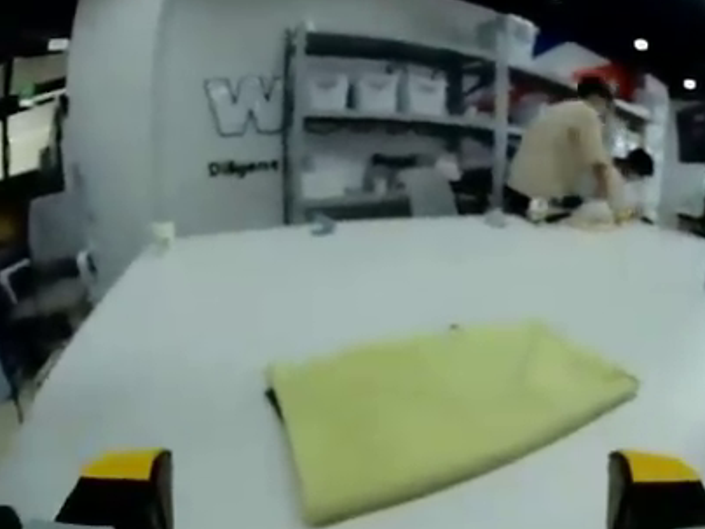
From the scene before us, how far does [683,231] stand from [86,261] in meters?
3.281

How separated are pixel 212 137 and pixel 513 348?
8.826 feet

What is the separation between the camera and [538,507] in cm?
20.4

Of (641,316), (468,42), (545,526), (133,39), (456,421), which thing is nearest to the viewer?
(545,526)

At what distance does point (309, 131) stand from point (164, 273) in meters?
2.289

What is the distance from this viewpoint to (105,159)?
2.040 m

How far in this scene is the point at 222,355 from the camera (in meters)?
0.434

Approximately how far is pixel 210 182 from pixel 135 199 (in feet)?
1.988

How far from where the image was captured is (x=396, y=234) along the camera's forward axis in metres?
1.059

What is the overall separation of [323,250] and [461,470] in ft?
2.275

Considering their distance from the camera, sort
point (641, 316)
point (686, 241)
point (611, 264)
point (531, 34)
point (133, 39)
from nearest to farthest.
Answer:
point (641, 316)
point (611, 264)
point (686, 241)
point (133, 39)
point (531, 34)

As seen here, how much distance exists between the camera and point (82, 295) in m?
1.628

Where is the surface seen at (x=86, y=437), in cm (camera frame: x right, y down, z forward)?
(-27.3, 16.2, 27.1)

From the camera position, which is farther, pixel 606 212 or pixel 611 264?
pixel 606 212

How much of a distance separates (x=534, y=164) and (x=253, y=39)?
2248mm

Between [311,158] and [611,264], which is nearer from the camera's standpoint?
[611,264]

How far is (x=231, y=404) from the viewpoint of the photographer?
345mm

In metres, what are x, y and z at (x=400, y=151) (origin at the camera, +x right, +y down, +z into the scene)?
(0.395, -0.976, 3.068)

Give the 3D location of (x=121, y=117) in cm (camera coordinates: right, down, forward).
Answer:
(-159.6, -102.0, 203.8)

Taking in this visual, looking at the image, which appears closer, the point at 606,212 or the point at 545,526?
the point at 545,526

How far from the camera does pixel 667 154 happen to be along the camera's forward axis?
3580 millimetres

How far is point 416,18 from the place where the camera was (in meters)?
2.799

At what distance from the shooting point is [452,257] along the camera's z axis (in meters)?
0.838
